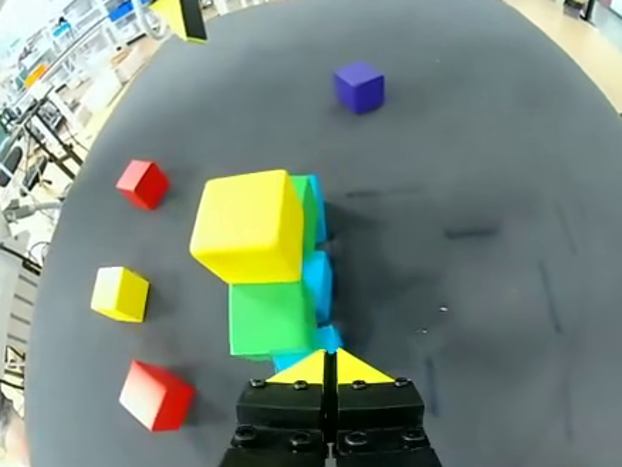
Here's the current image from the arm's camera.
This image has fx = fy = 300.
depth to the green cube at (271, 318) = 0.10 m
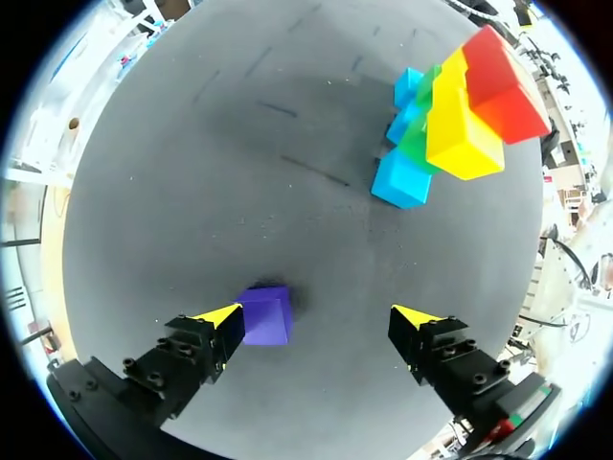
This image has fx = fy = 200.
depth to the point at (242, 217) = 0.13 m
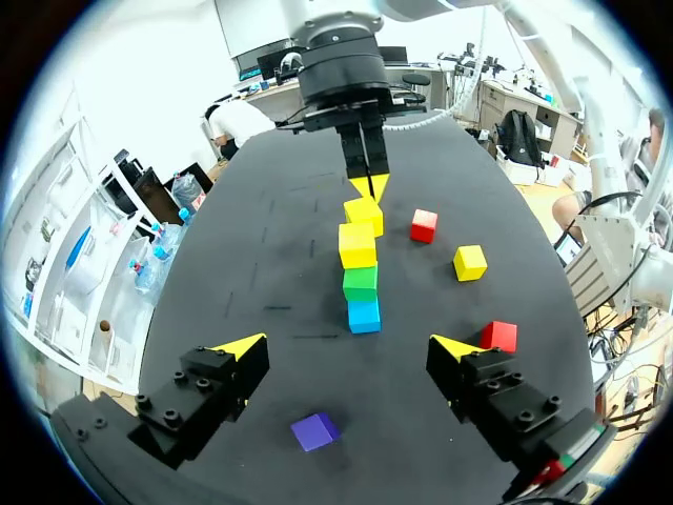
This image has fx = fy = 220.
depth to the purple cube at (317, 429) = 0.15 m
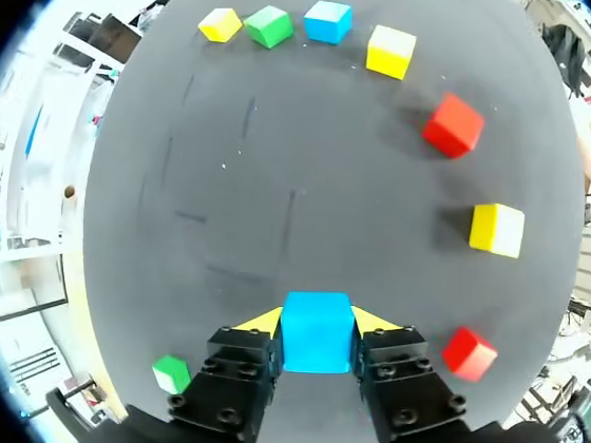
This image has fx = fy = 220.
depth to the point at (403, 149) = 0.14 m
